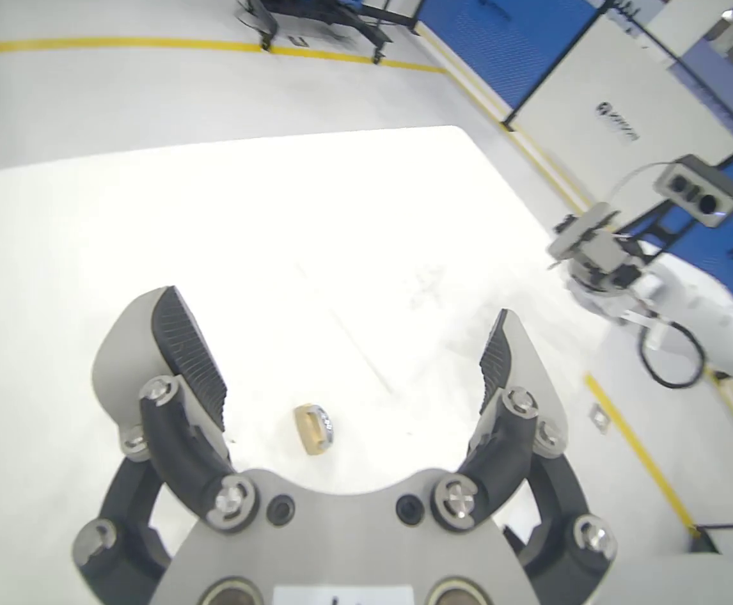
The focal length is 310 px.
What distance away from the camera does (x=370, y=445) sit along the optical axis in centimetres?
32.3

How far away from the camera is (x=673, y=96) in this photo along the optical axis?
1980 mm

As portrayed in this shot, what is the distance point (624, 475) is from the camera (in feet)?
4.991

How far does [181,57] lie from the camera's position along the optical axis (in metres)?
1.421

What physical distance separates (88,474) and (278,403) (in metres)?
0.154

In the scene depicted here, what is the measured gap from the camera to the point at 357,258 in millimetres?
419

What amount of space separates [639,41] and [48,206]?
3.334 m

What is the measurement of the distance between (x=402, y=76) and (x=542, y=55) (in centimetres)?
119.2

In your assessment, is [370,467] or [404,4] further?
[404,4]

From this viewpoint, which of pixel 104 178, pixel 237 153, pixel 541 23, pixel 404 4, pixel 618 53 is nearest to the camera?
pixel 104 178

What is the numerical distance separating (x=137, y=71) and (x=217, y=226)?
5.256ft

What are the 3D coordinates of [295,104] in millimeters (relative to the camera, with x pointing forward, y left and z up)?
(1652, 394, 1105)

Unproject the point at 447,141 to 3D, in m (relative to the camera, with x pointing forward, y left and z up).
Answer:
(0.695, -0.185, 0.368)

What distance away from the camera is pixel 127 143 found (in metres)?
1.098

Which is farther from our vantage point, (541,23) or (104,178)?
(541,23)

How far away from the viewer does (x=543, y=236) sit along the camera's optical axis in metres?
0.713

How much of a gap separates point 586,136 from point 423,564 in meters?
3.356

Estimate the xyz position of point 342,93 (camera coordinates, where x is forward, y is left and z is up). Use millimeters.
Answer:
(1914, 153, 1348)

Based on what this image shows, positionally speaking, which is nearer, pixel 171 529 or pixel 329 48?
pixel 171 529

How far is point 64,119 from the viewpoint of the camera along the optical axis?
3.352 ft

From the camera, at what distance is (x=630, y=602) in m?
1.209

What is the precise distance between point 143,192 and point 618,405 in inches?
91.88

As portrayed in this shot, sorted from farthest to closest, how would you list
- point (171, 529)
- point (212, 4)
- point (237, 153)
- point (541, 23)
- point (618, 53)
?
point (541, 23), point (618, 53), point (212, 4), point (237, 153), point (171, 529)
